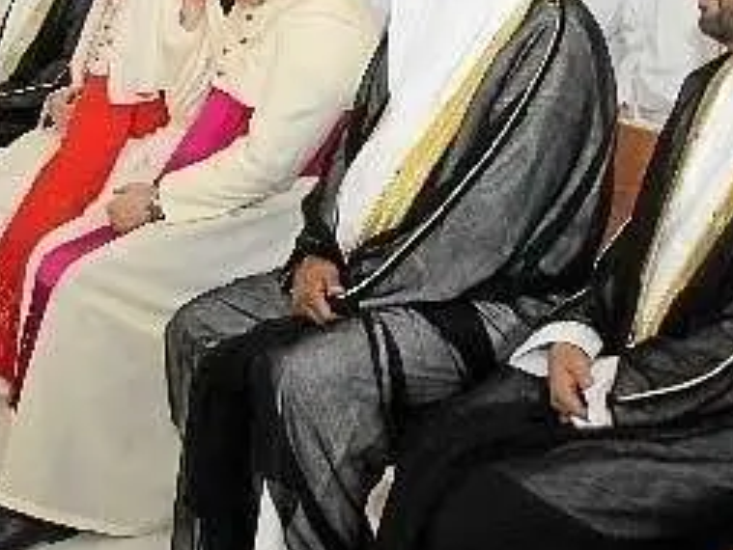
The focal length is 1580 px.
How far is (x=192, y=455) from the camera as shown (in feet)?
9.98

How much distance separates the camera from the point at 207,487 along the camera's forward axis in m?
3.02

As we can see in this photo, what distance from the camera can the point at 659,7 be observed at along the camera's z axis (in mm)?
5034

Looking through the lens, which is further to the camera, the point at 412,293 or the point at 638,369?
the point at 412,293

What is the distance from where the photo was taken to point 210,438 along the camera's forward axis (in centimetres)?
302

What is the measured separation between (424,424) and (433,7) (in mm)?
799

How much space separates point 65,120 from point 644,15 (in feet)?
6.26

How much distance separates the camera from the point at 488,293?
116 inches

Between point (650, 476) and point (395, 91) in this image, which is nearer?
point (650, 476)

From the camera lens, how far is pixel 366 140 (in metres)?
3.10

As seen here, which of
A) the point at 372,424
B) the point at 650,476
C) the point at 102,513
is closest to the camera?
the point at 650,476

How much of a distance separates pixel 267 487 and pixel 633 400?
758 mm

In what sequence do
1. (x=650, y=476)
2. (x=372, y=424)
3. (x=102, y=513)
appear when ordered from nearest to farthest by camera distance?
(x=650, y=476)
(x=372, y=424)
(x=102, y=513)

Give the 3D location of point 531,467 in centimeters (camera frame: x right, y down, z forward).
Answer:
(25, 29, 236)

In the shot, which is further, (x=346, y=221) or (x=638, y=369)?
(x=346, y=221)

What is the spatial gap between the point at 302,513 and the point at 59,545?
3.35 feet

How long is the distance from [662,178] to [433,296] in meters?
0.55

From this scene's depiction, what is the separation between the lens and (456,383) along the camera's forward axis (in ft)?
9.47

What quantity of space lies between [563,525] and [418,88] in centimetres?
97

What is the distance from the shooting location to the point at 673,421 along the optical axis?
2.39 metres

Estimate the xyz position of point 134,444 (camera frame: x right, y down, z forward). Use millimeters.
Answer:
(-516, 379, 3625)

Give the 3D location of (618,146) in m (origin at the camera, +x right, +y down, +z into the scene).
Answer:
(0.52, -0.26, 3.21)

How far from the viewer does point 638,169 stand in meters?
3.16
